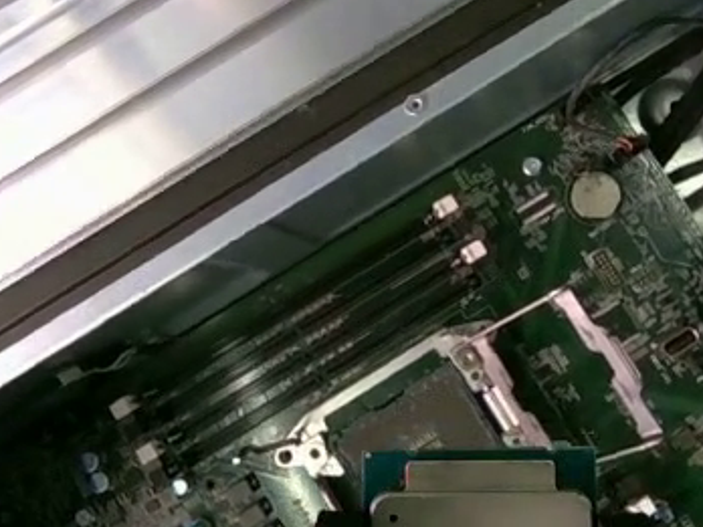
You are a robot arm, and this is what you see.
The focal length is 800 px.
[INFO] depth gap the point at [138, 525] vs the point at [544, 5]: 0.16 meters
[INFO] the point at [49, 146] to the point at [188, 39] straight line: 0.08 meters
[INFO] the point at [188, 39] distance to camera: 0.37 meters
